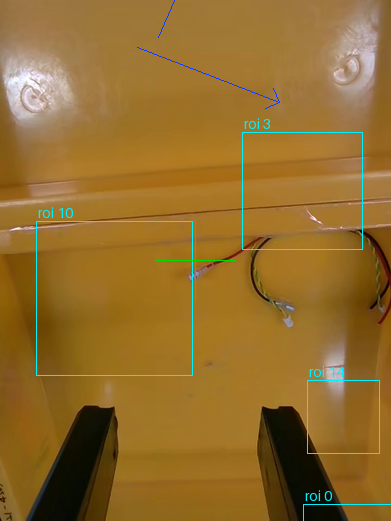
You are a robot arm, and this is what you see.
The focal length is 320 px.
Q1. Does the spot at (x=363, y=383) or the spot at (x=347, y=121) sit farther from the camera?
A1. the spot at (x=363, y=383)

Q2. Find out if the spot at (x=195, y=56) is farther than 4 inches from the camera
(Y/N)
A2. Y

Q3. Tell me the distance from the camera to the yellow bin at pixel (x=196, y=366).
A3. 11.0 inches

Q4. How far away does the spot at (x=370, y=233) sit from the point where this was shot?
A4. 9.4 inches

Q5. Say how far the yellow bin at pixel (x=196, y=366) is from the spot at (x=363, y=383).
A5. 5.9 inches

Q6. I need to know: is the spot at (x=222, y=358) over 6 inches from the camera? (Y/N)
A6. Y

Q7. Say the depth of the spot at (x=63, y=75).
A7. 8.3 inches

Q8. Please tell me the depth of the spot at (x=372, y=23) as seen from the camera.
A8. 7.8 inches

